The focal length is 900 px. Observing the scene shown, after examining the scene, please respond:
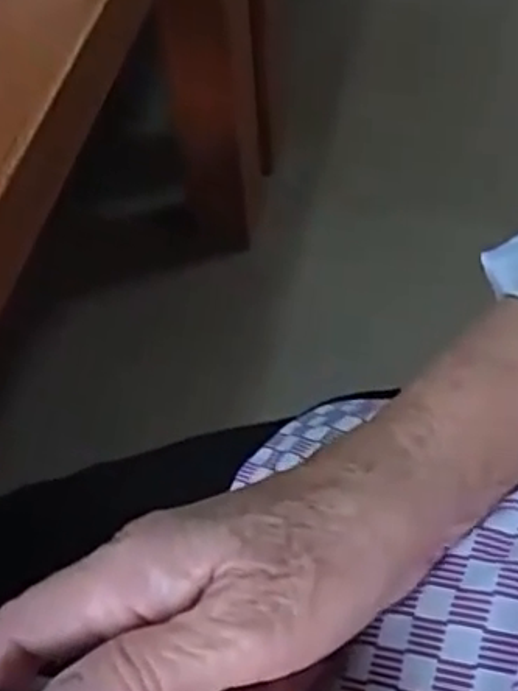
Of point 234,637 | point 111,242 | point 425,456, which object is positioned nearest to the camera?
point 234,637

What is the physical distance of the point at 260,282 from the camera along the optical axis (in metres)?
1.140

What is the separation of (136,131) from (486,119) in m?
0.973

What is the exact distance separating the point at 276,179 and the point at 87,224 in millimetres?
279

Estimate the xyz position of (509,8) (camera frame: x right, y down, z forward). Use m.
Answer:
(0.459, -0.617, 1.640)

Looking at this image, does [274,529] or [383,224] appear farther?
[383,224]

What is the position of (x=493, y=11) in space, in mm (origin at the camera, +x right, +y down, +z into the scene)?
(432, -614, 1647)

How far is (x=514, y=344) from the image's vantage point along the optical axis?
0.892 ft

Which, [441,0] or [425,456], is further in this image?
[441,0]

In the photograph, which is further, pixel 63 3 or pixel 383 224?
pixel 383 224

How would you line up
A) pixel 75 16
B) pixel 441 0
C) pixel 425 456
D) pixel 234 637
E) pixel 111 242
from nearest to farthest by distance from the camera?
1. pixel 234 637
2. pixel 425 456
3. pixel 75 16
4. pixel 111 242
5. pixel 441 0

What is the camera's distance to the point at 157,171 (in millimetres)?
1133

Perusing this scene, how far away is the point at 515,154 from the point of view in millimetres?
1884

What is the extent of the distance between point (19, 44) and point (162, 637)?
1.221 ft

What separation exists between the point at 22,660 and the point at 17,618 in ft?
0.036

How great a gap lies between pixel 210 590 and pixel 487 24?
64.77 inches

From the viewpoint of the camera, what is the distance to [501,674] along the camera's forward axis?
24.6 cm

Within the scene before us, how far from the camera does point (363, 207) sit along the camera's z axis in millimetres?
1247

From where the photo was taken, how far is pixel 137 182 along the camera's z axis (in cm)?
113.0

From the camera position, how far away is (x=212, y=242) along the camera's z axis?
1.172 m

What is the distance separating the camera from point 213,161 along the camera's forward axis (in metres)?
1.151

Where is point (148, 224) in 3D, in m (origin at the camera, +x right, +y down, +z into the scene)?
(-0.140, -0.154, 1.141)

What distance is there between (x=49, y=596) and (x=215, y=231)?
3.127ft
